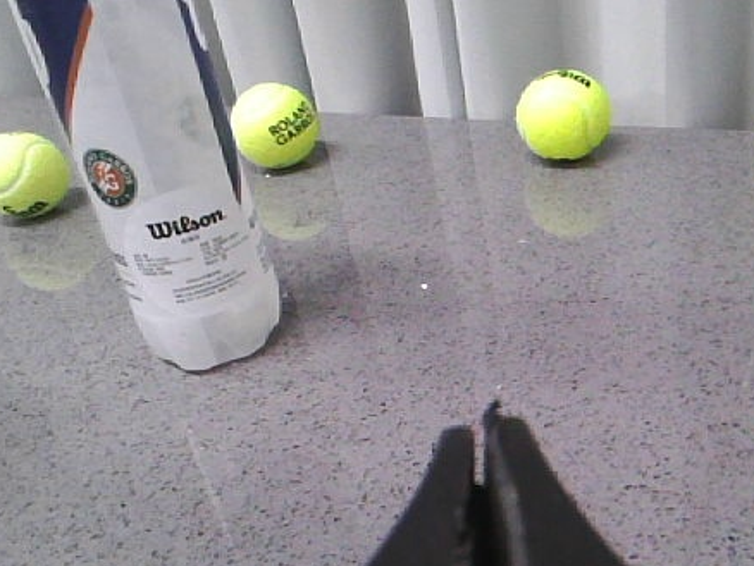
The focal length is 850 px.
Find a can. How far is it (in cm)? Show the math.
Position in the image: (114, 33)
Endpoints: (80, 175), (229, 131)
Apparent size = sqrt((229 - 80)^2 + (175 - 131)^2) = 155 px
Real size ≈ 6.7 cm
Depth = focal length * real size / apparent size = 850 * 6.7 / 155 = 36.7 cm
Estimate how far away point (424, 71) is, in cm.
72.9
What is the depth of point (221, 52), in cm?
82.9
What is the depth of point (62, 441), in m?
0.409
